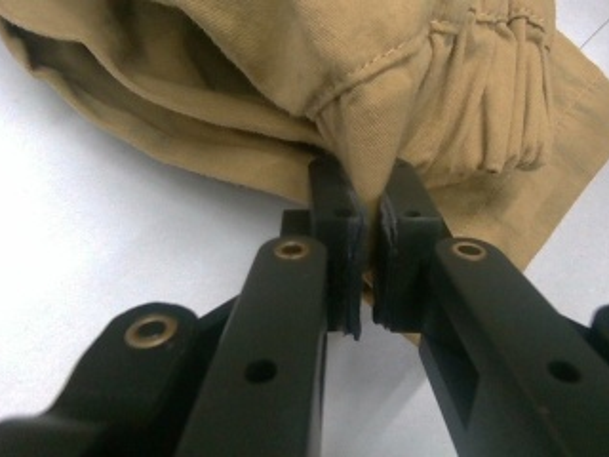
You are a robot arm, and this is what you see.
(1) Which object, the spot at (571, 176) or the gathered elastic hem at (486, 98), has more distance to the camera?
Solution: spot at (571, 176)
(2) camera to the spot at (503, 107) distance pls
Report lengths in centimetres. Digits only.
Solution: 10.6
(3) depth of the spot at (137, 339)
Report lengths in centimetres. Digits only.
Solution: 6.3
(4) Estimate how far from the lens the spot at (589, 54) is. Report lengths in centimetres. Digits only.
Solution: 16.2
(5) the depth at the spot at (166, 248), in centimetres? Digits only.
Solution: 12.3
